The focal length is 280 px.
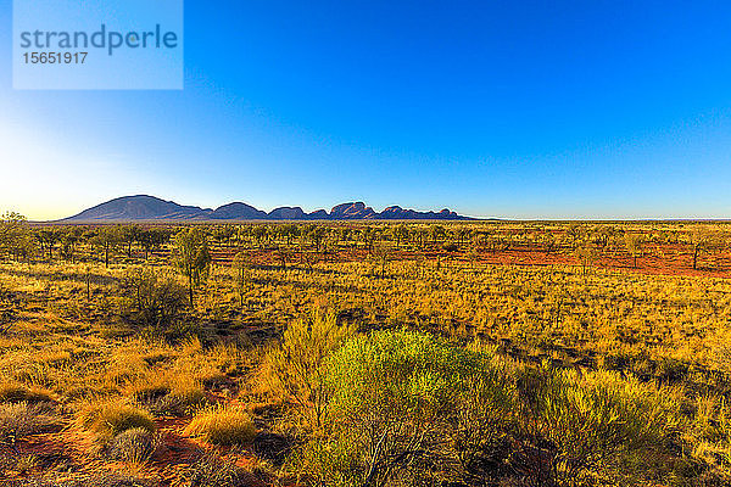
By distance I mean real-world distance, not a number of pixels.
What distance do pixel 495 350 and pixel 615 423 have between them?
18.2ft

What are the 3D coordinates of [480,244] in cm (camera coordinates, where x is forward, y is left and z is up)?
(5319, -2157, -11)

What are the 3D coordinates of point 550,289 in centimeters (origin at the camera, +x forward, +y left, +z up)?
(2080, -1352, -335)

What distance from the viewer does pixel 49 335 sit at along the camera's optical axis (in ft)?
36.0

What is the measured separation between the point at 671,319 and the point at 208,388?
20.6 metres

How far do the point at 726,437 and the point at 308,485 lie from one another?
345 inches

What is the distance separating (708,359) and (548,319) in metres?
5.36

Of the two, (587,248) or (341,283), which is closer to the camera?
(341,283)

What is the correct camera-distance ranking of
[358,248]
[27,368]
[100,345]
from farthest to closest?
[358,248]
[100,345]
[27,368]

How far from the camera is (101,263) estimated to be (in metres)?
31.7

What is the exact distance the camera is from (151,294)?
13805mm

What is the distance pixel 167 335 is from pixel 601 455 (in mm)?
13646

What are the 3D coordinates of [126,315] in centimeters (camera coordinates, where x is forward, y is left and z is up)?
(1389, 1171, -355)

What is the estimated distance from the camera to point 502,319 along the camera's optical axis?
48.0 ft

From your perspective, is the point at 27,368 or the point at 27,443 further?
the point at 27,368

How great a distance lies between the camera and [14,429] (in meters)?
5.39

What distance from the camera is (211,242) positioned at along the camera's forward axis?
53.4m

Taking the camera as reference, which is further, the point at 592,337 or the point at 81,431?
the point at 592,337

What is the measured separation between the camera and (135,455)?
16.0 ft

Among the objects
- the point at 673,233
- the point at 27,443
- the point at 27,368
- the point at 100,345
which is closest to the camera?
the point at 27,443

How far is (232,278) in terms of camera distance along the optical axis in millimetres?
24078

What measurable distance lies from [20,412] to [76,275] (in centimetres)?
2524

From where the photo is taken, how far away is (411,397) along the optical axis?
4.53 m
